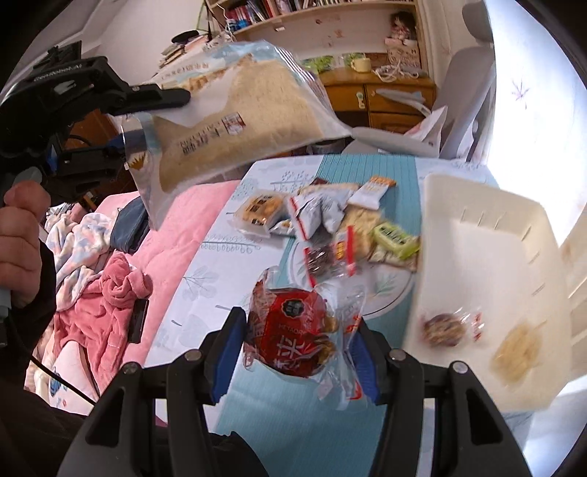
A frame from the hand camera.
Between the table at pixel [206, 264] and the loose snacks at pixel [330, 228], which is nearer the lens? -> the loose snacks
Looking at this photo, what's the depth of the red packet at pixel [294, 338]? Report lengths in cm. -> 9.6 cm
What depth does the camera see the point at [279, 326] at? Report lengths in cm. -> 9.8 cm
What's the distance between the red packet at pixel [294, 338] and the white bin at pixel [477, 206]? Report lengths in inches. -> 14.8 in
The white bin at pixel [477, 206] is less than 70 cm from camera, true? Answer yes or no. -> yes
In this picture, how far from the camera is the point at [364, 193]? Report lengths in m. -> 0.358 m
